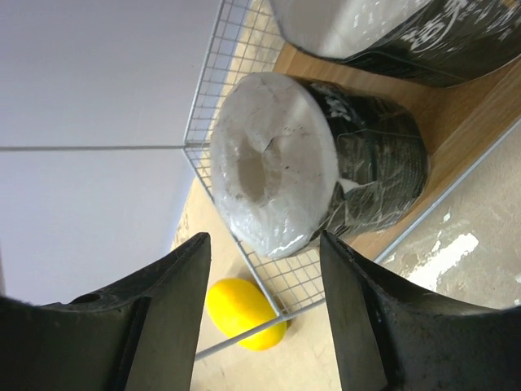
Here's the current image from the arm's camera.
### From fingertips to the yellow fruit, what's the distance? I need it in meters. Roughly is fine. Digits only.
0.23

